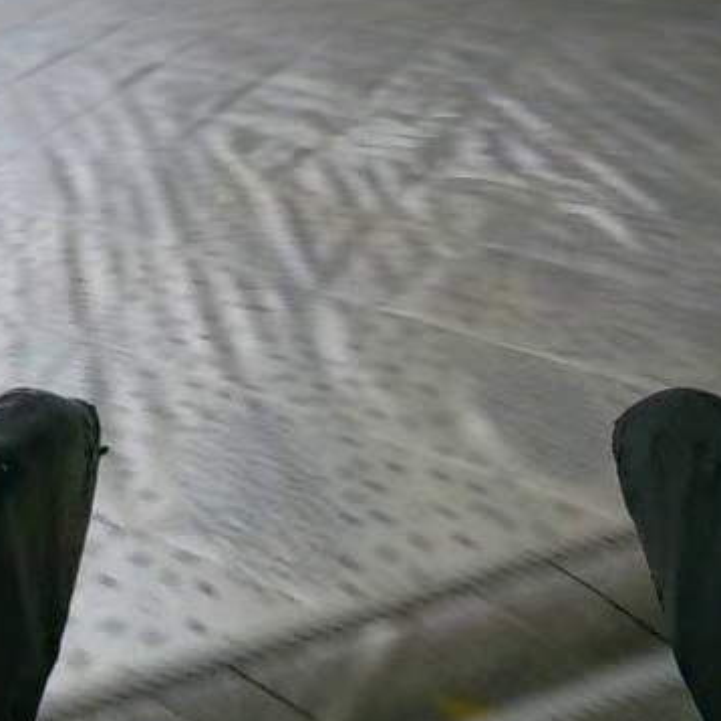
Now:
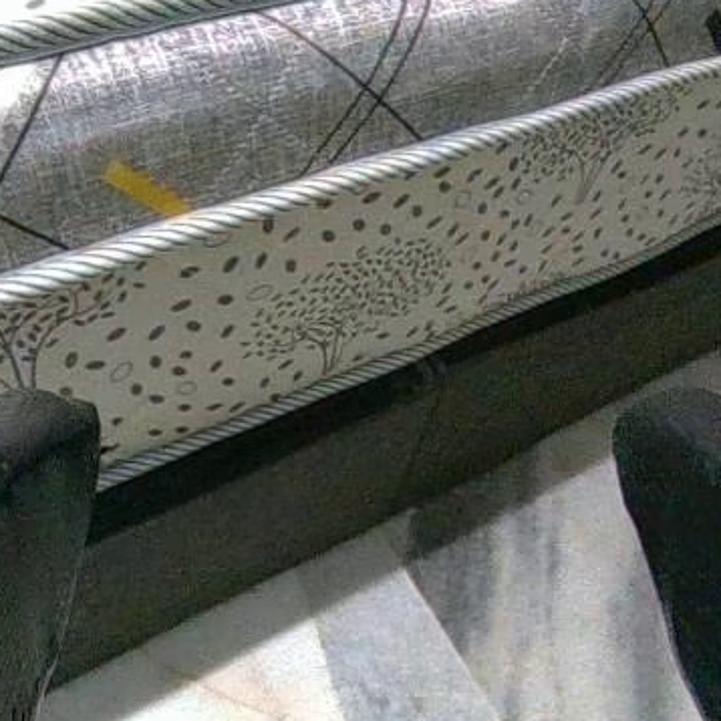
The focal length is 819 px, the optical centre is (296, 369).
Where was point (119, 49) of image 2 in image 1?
[460, 611]
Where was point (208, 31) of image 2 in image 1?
[522, 591]
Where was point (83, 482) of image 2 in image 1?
on the gripper
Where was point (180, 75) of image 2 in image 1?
[499, 627]
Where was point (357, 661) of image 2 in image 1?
out of view
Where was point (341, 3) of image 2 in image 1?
[625, 555]
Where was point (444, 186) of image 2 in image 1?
hidden
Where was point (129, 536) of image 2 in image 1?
out of view
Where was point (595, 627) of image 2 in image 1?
out of view
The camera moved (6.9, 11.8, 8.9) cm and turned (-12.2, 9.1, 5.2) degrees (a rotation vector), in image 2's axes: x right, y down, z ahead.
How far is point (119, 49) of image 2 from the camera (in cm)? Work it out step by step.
In image 1: (460, 611)
Lens distortion: small
With the camera's turn undone = (460, 611) rotated by (12.2, -9.1, -5.2) degrees = (336, 418)
Parallax in y = 418 - 49 = 369 px
Pixels from centre = 418 - 369 = 49 px
Depth = (focal length * move down - pixels from centre * move ahead) / parallax = (819 * 11.8 - 49 * 8.9) / 369 = (9664.2 - 436.1) / 369 = 9228.1 / 369 = 25.0 cm
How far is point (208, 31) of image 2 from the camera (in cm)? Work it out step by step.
In image 1: (522, 591)
Lens distortion: small
With the camera's turn undone = (522, 591) rotated by (12.2, -9.1, -5.2) degrees = (392, 393)
Parallax in y = 393 - 31 = 362 px
Pixels from centre = 393 - 369 = 24 px
Depth = (focal length * move down - pixels from centre * move ahead) / parallax = (819 * 11.8 - 24 * 8.9) / 362 = (9664.2 - 213.6) / 362 = 9450.6 / 362 = 26.1 cm
